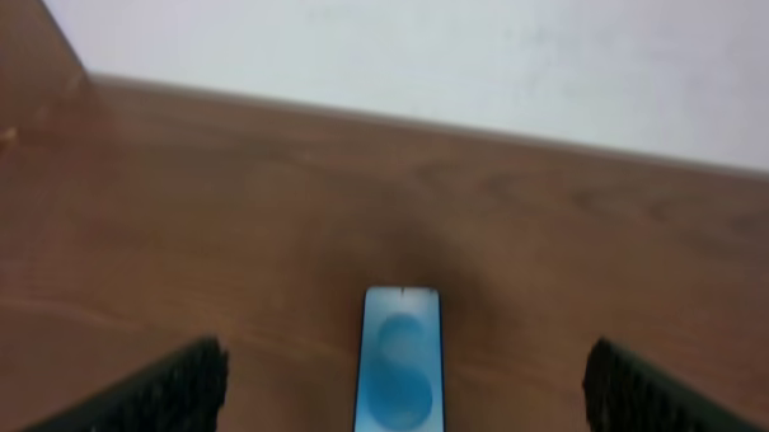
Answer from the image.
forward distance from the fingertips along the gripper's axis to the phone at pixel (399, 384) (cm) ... 18.2
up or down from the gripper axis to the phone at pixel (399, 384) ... down
